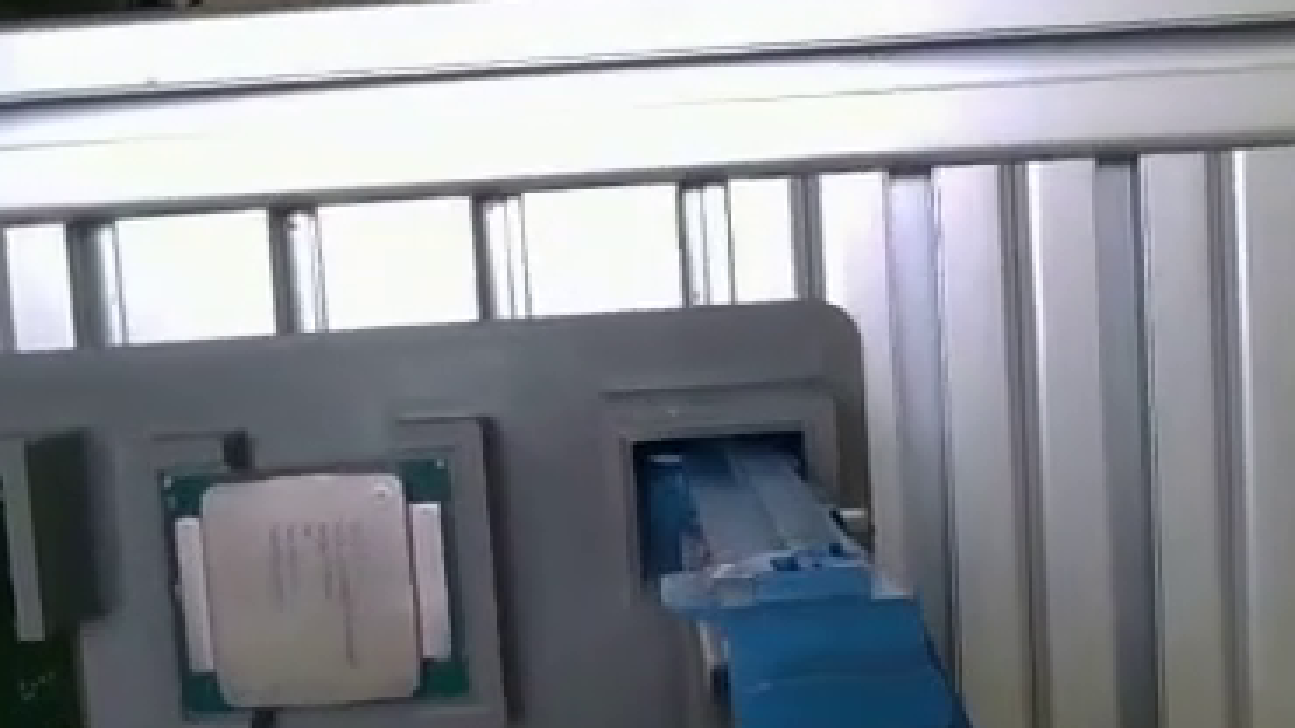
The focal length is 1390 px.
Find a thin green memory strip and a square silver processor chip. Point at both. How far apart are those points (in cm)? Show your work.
Thin green memory strip: pixel (36, 701), depth ≈ 25.2 cm
Square silver processor chip: pixel (309, 554), depth ≈ 25.2 cm
Difference in the image plane ≈ 5.7 cm
Depth difference = 25.2 − 25.2 = 0.0 cm
Total distance = √(difference in the image plane² + depth difference²) = √(5.7² + 0.0²) = 5.7 cm
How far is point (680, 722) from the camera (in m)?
0.259
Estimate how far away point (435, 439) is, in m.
0.260
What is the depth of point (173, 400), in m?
0.263
